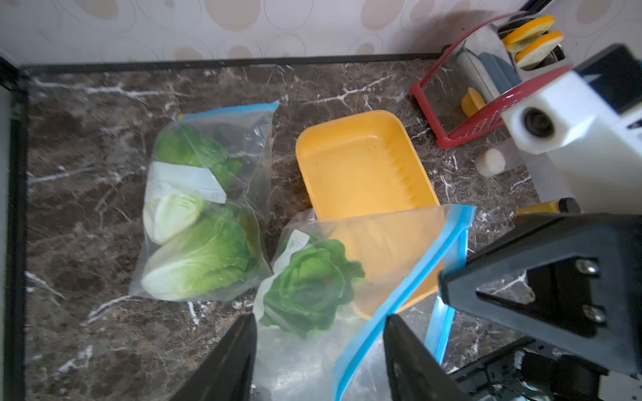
### Are my fingertips within 30cm of the yellow tray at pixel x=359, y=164?
(1) No
(2) Yes
(1) No

